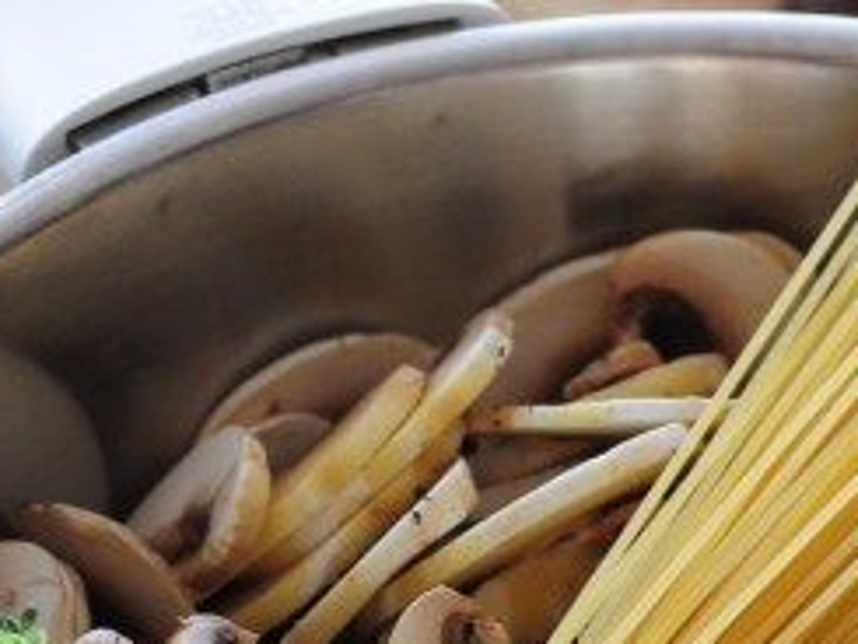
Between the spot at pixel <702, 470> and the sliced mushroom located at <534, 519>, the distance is 0.04 meters.
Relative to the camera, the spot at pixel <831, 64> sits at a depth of 0.59 meters.
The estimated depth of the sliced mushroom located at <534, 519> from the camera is 0.55 meters.
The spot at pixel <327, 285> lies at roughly 0.59 meters from the camera.
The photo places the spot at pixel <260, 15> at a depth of 0.56 meters.
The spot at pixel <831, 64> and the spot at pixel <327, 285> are 0.09 meters apart.
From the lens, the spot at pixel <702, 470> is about 0.53 meters away.
